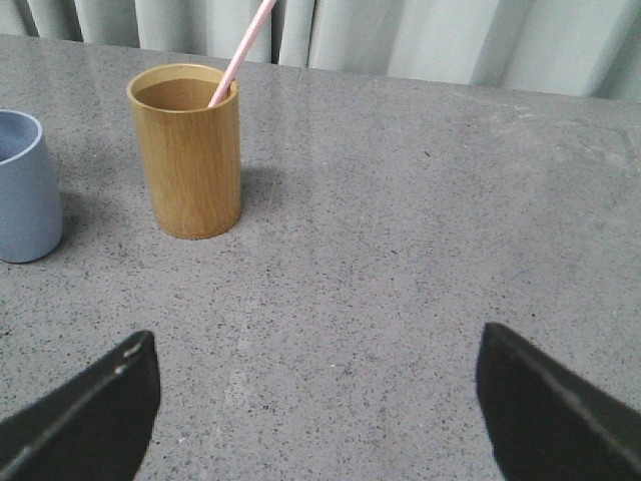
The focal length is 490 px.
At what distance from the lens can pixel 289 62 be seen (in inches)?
28.06

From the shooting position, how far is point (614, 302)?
424 millimetres

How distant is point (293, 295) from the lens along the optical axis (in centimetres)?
40.2

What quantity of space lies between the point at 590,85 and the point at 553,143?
17.7cm

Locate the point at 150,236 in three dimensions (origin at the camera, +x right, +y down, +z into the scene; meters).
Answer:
(-0.147, 0.007, 0.437)

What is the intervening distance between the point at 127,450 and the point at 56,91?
2.027 ft

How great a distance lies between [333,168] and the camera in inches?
21.11

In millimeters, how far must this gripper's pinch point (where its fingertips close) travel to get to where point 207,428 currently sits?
233

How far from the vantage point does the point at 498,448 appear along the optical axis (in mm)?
105

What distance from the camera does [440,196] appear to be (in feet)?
1.686

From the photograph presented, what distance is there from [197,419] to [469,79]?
58.7 centimetres

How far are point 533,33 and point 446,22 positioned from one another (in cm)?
12.7

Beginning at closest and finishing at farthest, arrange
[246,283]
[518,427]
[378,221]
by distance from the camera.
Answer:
[518,427] < [246,283] < [378,221]

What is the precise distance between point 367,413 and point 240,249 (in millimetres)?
179

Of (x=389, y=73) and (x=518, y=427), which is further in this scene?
(x=389, y=73)

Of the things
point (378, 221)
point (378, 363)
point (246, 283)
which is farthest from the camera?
point (378, 221)

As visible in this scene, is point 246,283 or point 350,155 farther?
point 350,155

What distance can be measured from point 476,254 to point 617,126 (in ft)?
1.156

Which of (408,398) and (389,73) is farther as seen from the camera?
(389,73)

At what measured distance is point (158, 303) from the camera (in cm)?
38.6

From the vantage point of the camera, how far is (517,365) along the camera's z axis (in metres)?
0.094

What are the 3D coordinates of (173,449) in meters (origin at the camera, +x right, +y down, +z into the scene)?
(-0.088, 0.135, 0.306)

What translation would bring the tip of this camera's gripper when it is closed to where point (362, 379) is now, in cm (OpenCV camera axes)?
(2.9, 7.5, 23.4)

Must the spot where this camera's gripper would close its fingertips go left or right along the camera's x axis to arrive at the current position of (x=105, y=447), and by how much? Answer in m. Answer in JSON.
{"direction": "left", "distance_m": 0.039}

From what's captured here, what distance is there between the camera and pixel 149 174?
1.315 ft

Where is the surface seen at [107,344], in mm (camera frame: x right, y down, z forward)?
(-150, 83, 357)

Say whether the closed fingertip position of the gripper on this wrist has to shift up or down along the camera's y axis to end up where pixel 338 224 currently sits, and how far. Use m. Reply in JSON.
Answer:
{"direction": "up", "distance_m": 0.036}
